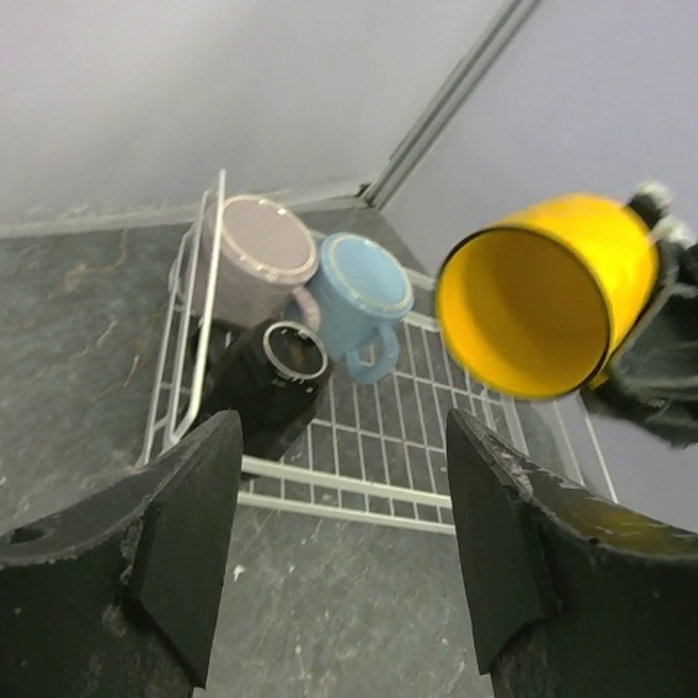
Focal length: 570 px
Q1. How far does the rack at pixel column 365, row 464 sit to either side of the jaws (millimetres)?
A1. Right by 19 mm.

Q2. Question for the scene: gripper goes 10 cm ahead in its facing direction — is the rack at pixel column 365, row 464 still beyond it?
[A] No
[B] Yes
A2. B

